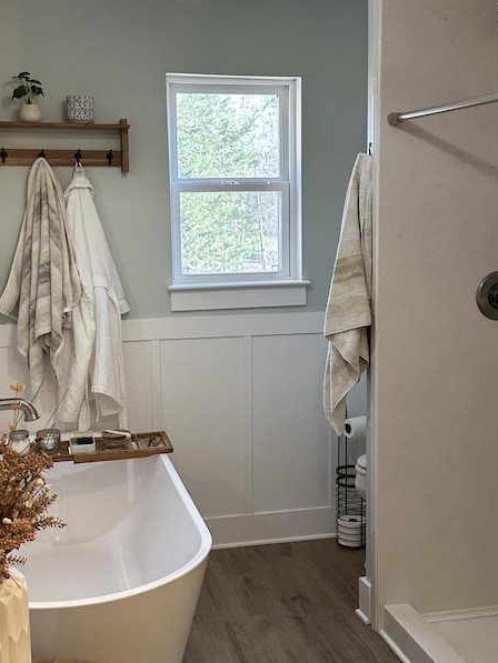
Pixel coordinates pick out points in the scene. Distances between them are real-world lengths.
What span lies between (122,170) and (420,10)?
1.37 meters

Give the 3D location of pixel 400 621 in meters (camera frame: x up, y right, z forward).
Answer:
(-0.99, 0.52, 3.03)

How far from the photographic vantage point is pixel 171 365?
3.82m

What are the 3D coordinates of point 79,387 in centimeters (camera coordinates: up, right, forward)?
(-23, -69, 357)

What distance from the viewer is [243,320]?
3873 mm

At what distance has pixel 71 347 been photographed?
11.8ft

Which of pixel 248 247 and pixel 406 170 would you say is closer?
pixel 406 170

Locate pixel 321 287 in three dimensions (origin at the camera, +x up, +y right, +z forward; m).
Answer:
(0.20, 0.33, 3.94)

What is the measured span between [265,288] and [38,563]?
1.48 meters

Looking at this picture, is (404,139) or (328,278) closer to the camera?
(404,139)

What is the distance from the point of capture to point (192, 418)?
3.88 meters

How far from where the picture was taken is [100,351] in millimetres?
3574

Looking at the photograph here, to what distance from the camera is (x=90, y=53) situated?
140 inches

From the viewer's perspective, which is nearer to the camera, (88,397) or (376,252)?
(376,252)

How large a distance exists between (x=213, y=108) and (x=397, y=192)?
1167mm

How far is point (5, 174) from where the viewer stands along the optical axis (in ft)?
11.6

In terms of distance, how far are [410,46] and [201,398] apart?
1738 mm

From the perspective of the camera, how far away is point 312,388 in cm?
400

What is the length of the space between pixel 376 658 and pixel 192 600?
2.83ft

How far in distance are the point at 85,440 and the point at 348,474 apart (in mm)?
1235

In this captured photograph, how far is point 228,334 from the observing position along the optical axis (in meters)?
3.86
